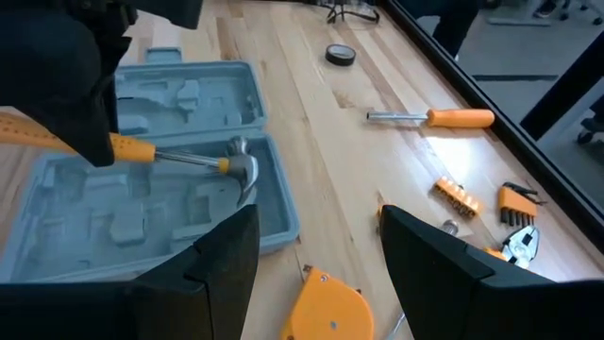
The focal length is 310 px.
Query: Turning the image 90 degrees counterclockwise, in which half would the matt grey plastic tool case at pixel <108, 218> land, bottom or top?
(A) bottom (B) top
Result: A
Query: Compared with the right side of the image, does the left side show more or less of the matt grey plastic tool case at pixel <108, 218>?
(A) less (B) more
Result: B
